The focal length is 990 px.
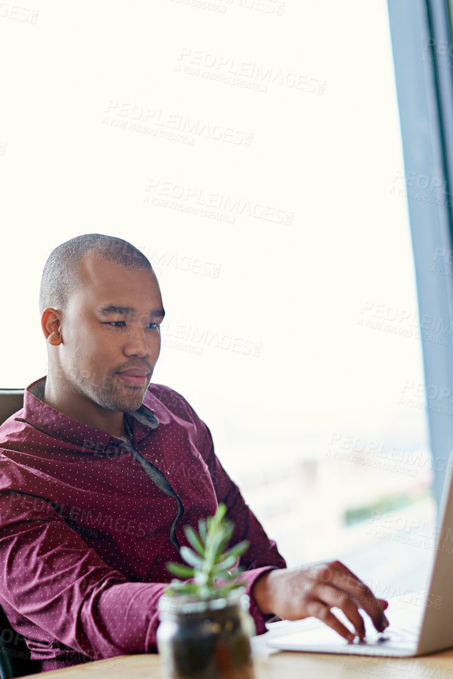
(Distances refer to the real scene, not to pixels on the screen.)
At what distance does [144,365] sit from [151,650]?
26.1 inches

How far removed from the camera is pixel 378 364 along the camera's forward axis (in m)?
3.12

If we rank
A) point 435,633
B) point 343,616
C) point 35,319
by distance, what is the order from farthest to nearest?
point 35,319, point 343,616, point 435,633

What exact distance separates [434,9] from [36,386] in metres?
2.23

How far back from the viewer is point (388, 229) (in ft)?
10.6

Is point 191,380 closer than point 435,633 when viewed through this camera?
No

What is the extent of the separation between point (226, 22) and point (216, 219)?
59 cm

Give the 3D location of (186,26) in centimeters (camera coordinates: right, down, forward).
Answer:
(-11, -87, 280)

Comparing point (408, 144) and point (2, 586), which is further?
point (408, 144)

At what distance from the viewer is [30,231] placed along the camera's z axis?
2476 mm

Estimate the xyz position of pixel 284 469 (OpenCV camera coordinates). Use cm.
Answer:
(17, 38, 291)

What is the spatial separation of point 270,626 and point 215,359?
1277mm

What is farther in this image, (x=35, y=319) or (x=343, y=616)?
(x=35, y=319)

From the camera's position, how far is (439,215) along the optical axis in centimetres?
333

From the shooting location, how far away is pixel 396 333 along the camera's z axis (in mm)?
3175

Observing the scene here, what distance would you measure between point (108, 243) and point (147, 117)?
0.95 metres

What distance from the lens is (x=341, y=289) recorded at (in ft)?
10.1

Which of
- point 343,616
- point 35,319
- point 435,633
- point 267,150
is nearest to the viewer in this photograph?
point 435,633

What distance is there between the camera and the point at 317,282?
302cm

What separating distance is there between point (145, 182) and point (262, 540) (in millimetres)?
1141

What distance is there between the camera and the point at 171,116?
272cm

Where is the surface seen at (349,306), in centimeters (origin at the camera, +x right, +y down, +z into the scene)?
(38, -10, 307)

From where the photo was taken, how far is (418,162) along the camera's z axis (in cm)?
330
